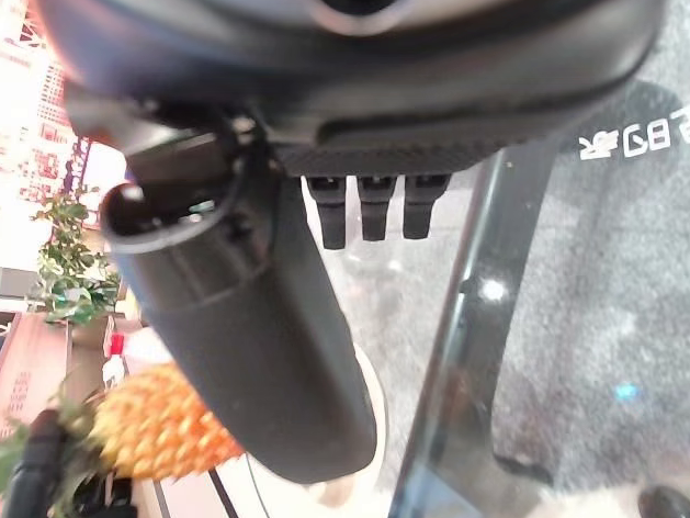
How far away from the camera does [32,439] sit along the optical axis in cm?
21.9

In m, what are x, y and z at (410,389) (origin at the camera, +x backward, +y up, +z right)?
(-0.308, -0.122, 0.061)

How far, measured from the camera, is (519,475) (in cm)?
23.1

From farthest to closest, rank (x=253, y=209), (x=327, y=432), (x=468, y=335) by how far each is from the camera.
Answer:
(x=468, y=335) > (x=327, y=432) > (x=253, y=209)

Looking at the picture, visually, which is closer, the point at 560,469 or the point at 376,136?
the point at 376,136

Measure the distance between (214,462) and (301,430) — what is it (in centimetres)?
20.6

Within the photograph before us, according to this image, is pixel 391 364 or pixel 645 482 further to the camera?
pixel 391 364

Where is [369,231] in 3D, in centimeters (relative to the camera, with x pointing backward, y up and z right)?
(-14.7, 1.2, 1.0)

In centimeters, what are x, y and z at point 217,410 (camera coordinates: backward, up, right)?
(-6.5, -3.0, -2.5)

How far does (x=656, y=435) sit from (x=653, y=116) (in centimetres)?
19.3

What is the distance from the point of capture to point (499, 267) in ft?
0.887

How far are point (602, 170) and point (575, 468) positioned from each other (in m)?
0.196

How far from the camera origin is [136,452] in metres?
0.218

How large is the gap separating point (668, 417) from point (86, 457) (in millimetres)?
363

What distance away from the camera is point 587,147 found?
9.48 inches

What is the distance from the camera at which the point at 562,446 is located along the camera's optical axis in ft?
0.705

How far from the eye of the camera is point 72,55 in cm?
4.2

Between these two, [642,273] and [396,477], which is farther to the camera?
[396,477]

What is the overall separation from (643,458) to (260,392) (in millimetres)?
239

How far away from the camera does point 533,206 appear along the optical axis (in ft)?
0.856

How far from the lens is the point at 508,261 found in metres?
0.266

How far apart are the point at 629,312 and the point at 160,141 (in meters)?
0.258

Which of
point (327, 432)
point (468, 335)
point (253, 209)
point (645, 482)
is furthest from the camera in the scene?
point (468, 335)
